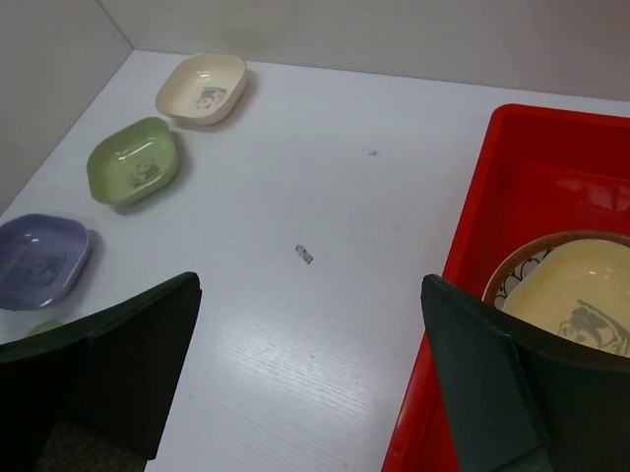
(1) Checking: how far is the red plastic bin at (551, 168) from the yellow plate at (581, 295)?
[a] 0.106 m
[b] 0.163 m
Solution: b
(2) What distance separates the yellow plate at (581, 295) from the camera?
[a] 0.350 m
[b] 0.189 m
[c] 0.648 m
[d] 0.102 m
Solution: a
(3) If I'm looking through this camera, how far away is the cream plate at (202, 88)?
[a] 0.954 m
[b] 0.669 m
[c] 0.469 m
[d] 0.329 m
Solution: b
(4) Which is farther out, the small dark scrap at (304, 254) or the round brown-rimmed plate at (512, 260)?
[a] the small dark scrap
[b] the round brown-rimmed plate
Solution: a
